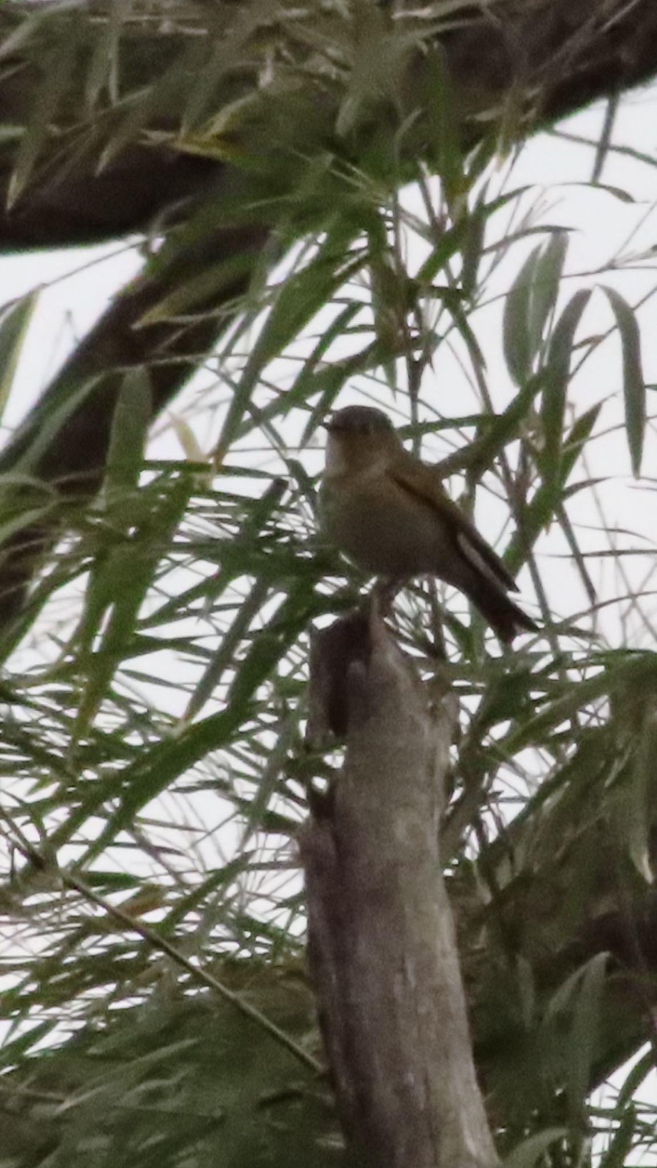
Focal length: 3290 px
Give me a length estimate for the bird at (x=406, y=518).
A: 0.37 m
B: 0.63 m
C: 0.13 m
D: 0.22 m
C
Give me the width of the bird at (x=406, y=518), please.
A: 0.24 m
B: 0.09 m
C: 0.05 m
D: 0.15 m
C
